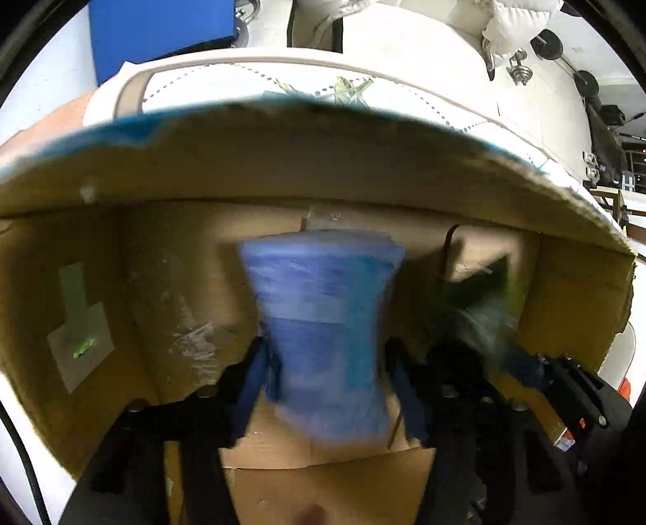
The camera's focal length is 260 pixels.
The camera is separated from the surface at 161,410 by 0.067 meters.
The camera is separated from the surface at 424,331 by 0.169 meters.
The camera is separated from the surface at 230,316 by 0.142 meters.
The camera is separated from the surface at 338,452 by 0.192 meters.
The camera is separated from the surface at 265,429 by 0.169 meters.
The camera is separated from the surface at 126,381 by 0.107 meters.
